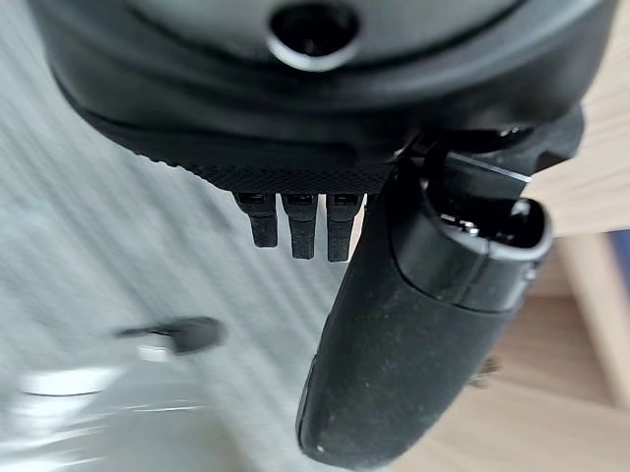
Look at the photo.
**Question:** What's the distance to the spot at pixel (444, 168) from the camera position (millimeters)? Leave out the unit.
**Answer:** 61

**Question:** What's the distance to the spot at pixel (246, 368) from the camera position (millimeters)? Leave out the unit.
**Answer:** 614

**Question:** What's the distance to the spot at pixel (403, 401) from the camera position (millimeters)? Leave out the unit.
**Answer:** 78

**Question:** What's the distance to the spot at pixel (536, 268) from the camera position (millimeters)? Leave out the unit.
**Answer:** 62

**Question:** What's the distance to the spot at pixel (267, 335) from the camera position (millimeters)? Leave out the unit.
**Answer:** 640

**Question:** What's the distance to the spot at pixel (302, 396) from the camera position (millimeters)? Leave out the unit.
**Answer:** 99

